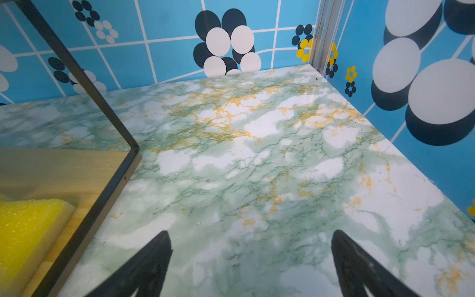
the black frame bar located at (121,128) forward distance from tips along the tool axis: 5.0 inches.
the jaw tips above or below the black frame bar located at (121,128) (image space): Below.
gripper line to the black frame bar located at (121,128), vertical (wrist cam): 0.5 inches up.
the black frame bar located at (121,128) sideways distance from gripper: 6.1 inches to the left.
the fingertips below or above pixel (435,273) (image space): Above.
